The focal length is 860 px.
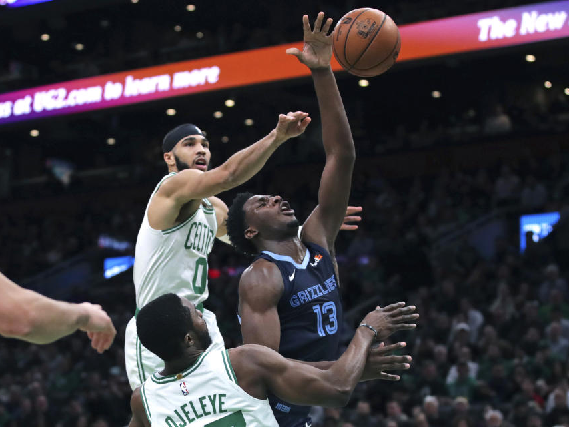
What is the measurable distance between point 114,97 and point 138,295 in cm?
1218

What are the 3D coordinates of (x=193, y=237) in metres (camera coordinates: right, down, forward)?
(-0.59, 0.16, 5.61)

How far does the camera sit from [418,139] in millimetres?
18415

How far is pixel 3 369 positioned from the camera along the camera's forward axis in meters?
16.2

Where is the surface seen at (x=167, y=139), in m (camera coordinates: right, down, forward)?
(-0.82, -0.52, 6.00)

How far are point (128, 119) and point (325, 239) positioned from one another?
63.0ft

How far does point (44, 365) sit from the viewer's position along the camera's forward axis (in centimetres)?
1572

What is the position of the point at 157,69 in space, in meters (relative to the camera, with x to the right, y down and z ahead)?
(-2.52, -2.85, 17.00)

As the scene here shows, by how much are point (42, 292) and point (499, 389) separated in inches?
482

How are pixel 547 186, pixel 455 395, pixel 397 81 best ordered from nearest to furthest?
pixel 455 395
pixel 547 186
pixel 397 81

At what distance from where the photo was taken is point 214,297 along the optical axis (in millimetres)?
15738

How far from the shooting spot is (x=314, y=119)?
20.6m

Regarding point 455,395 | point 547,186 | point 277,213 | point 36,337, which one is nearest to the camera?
point 36,337

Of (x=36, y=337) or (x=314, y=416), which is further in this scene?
(x=314, y=416)

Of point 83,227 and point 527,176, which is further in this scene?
point 83,227

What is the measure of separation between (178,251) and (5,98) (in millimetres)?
14251

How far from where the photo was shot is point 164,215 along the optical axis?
5.43 metres

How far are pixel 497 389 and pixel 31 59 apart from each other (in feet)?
62.5

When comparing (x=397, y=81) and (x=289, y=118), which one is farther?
(x=397, y=81)

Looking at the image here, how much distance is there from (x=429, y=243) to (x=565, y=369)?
470 centimetres

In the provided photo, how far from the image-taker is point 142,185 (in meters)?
21.2

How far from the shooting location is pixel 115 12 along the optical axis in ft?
72.8

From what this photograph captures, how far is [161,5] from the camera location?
69.5 feet
